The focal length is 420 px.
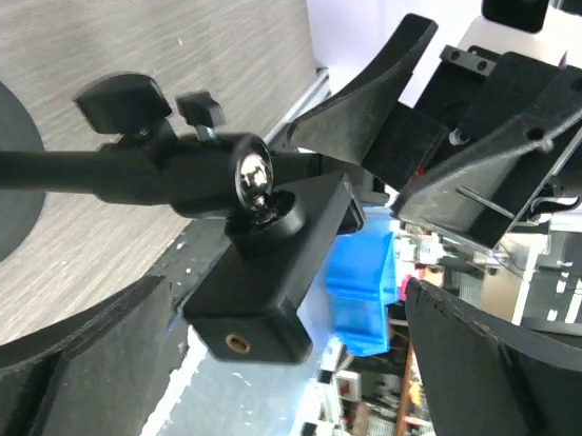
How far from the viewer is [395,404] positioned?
316.0 cm

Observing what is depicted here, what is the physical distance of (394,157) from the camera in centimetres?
27.1

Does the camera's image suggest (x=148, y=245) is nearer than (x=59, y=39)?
No

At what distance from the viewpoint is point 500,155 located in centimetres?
19.1

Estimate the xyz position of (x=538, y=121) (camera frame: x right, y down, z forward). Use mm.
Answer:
(119, -46, 197)

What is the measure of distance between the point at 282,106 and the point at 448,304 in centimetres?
50.5

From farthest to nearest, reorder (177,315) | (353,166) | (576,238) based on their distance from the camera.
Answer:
(576,238), (353,166), (177,315)

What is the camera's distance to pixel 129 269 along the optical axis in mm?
322

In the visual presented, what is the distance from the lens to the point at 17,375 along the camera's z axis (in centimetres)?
6.3

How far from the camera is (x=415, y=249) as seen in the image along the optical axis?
947 mm

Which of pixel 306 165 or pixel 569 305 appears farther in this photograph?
pixel 569 305

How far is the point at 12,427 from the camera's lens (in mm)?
62

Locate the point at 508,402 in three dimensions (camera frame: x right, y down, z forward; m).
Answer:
(0.040, 0.034, 0.074)

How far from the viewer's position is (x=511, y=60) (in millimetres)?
231

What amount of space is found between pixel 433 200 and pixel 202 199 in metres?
0.11

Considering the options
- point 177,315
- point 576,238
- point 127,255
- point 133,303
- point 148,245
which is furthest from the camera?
point 576,238

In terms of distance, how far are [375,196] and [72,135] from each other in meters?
0.31

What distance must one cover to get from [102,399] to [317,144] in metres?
0.19

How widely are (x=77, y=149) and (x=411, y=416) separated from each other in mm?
2996

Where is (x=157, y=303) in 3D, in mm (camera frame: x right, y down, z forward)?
(-42, 27, 130)

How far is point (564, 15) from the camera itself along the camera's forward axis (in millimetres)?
228

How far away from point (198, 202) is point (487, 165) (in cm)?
14.2
